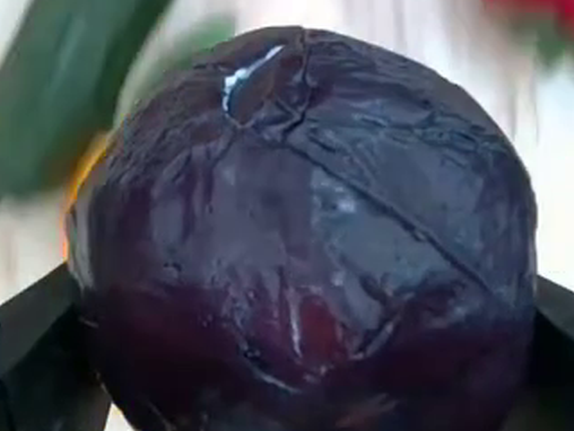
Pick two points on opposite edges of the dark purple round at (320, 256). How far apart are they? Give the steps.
Physical size ≈ 6.1 cm
Opposite edges: (70, 256), (535, 256)
Size in the image = 535 − 70 = 465 px
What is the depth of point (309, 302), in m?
0.067
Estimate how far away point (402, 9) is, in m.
0.230
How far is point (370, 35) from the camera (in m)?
0.230
